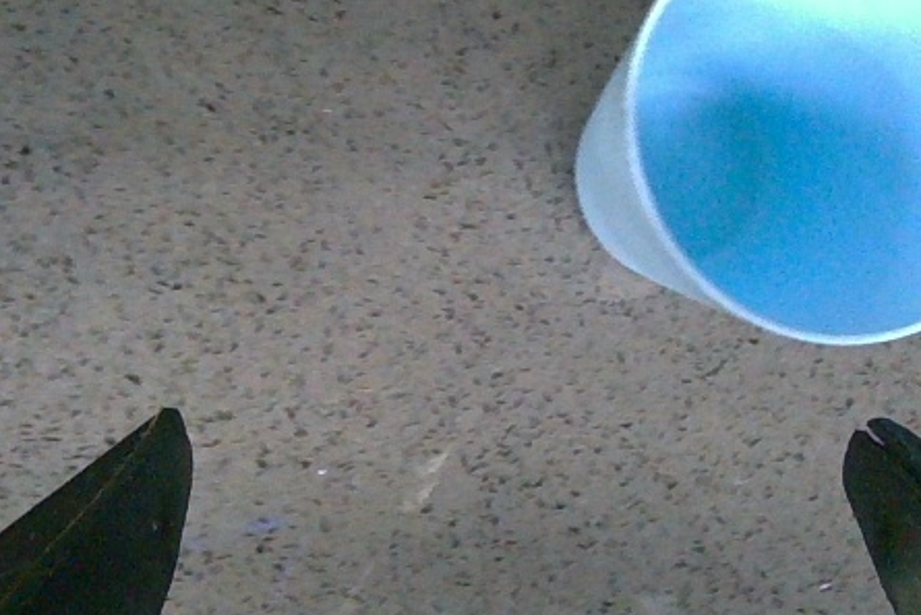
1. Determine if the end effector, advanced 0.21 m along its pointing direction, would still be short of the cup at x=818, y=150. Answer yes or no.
no
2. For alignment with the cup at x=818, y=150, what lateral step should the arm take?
0.084 m right
